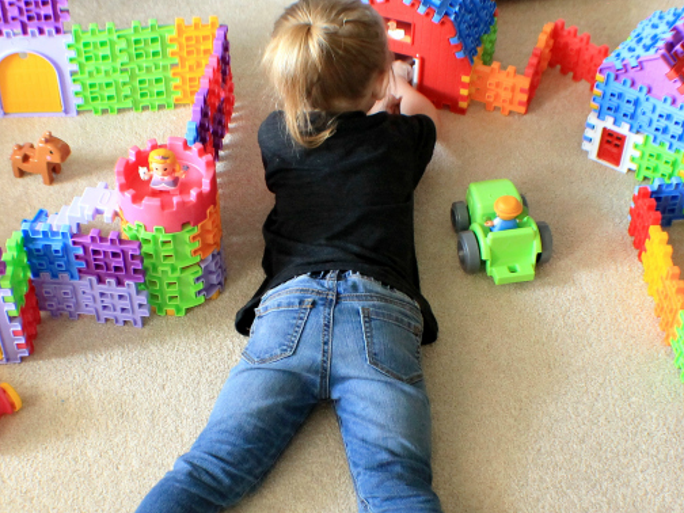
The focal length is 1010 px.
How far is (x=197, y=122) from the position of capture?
1691 mm

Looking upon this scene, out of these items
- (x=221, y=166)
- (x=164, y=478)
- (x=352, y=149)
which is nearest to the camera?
(x=164, y=478)

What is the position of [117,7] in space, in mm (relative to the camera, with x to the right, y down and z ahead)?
(-510, -563, 2301)

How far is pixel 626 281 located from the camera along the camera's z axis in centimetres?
171

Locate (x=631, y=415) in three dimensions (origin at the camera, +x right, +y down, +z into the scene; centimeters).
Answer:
(43, 24, 150)

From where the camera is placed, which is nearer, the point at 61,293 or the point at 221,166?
the point at 61,293

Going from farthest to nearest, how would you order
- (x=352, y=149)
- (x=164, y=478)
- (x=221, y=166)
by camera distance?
1. (x=221, y=166)
2. (x=352, y=149)
3. (x=164, y=478)

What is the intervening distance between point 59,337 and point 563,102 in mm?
1102

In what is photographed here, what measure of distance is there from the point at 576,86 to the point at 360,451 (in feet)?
3.49

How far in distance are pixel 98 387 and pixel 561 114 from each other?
1.07 metres

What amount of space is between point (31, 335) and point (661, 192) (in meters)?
1.08

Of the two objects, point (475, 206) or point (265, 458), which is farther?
point (475, 206)

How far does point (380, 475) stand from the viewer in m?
1.32

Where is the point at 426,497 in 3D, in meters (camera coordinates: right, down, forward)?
(0.11, 0.31, 1.30)

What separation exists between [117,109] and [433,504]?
3.60ft

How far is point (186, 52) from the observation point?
196 centimetres

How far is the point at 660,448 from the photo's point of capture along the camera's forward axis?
4.77 ft

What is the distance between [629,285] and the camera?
1701 mm

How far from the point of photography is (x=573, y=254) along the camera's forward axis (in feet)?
5.76

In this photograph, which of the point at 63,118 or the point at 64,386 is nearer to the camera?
the point at 64,386

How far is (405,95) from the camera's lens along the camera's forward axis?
1868mm

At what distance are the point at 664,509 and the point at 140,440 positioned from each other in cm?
74

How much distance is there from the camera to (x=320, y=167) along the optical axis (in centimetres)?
155
